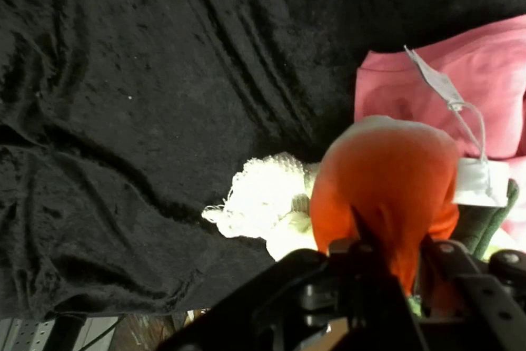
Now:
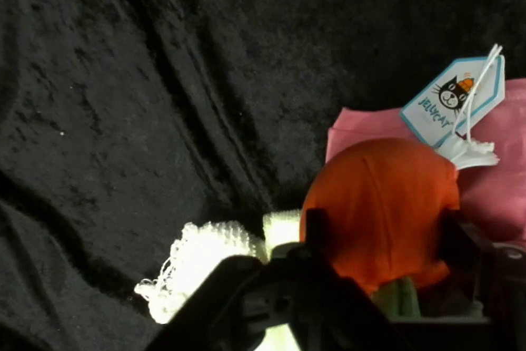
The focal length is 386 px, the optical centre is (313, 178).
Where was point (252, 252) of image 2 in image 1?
[306, 174]
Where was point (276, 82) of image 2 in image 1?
[314, 35]
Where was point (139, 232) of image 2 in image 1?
[199, 170]
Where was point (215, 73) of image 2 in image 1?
[262, 33]
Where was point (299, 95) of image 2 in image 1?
[333, 44]
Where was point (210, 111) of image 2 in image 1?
[258, 65]
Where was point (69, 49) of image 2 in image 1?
[132, 24]
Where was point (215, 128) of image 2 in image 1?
[263, 79]
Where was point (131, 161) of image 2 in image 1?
[191, 113]
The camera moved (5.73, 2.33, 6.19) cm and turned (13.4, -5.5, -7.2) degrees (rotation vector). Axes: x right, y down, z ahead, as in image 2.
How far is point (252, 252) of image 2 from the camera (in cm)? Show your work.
In image 1: (306, 174)
Lens distortion: small
Without the rotation = (306, 174) rotated by (-13.4, 5.5, 7.2) degrees = (338, 267)
Parallax in x = 338 − 252 = 86 px
Pixels from centre = 338 − 313 = 25 px
Depth = (focal length × move right − pixels from centre × move ahead) / parallax = (386 × 5.73 − 25 × 6.19) / 86 = (2211.78 − 154.75) / 86 = 2057.03 / 86 = 23.9 cm
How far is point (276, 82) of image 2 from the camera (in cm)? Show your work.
In image 1: (314, 35)
Lens distortion: small
Without the rotation = (314, 35) rotated by (-13.4, 5.5, 7.2) degrees = (362, 134)
Parallax in x = 362 − 276 = 86 px
Pixels from centre = 362 − 313 = 49 px
Depth = (focal length × move right − pixels from centre × move ahead) / parallax = (386 × 5.73 − 49 × 6.19) / 86 = (2211.78 − 303.31) / 86 = 1908.47 / 86 = 22.2 cm
